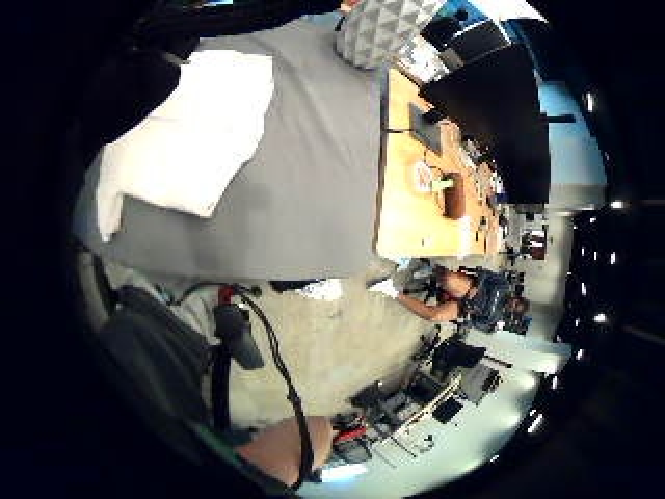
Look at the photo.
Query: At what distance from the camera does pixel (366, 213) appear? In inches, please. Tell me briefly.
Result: Close to 15.9 in.
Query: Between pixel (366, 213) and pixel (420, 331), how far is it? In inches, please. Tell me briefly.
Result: 95.8 in or so.
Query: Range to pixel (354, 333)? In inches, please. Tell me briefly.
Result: 54.6 in or so.
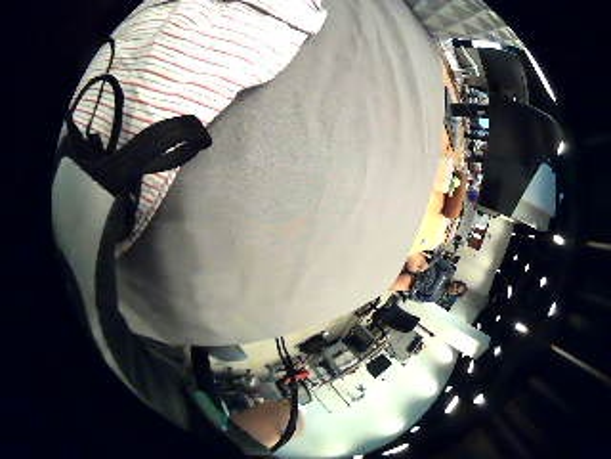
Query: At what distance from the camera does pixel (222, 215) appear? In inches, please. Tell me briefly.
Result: Close to 2.7 in.
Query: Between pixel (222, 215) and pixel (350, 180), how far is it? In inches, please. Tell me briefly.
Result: 3.4 in or so.
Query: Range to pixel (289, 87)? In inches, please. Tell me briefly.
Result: 2.5 in or so.
